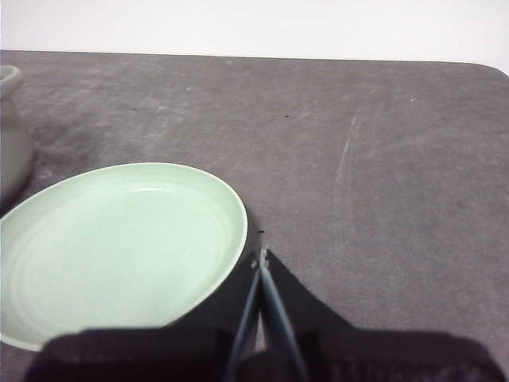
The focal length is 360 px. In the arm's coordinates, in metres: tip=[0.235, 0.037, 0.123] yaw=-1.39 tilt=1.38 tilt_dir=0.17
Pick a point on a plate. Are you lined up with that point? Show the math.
Plate: pixel (119, 247)
Spot straight below the gripper: below the image
Offset right in the image ≈ -0.112 m
Offset up in the image ≈ 0.132 m
Image right, in the arm's axes = (cos(yaw), sin(yaw)) = (cos(-1.39), sin(-1.39)) = (0.180, -0.984)
Image up, in the arm's axes = (-sin(yaw), cos(yaw)) = (0.984, 0.180)
Move = offset right × image right + offset up × image up = -0.112 × (0.180, -0.984) + 0.132 × (0.984, 0.180) = (0.110, 0.134) m
Target = tip + move = (0.235, 0.037) + (0.110, 0.134) = (0.345, 0.171) m
Distance to move = √(0.110² + 0.134²) = 0.173 m
Lined up (within 0.02 m)? 0.173 ≥ 0.02, so no
